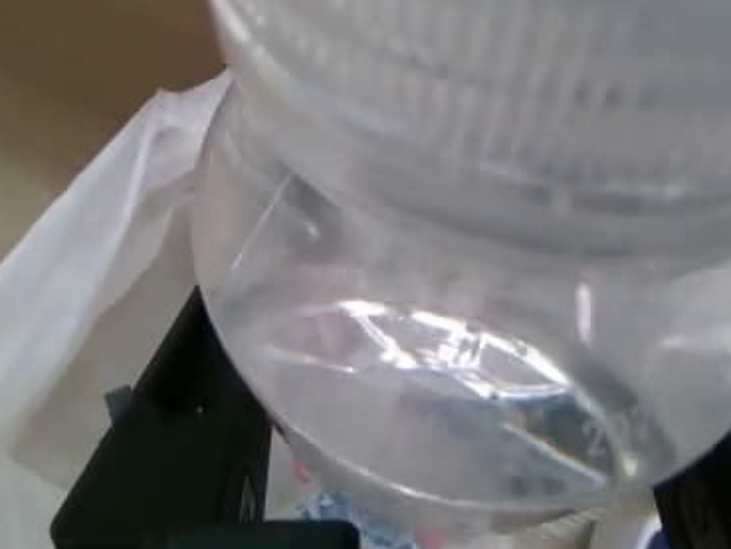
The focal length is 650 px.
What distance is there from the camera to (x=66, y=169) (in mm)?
375

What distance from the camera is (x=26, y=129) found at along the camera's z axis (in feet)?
1.261

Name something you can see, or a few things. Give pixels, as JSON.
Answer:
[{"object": "clear bottle", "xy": [502, 345]}]

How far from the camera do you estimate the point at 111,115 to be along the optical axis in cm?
39.3

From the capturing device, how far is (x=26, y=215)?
36.1cm
